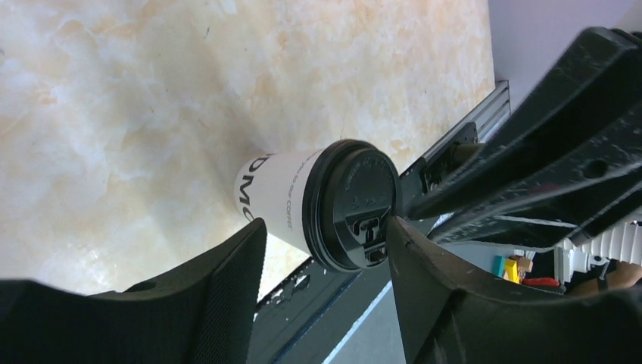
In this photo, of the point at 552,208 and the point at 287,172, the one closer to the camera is the point at 552,208.
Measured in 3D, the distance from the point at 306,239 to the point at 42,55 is 18.5 cm.
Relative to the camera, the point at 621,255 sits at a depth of 72.6 cm.
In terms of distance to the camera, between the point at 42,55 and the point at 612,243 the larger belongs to the point at 612,243.
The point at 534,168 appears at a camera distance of 17.0 cm.
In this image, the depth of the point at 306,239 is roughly 19.6 cm.
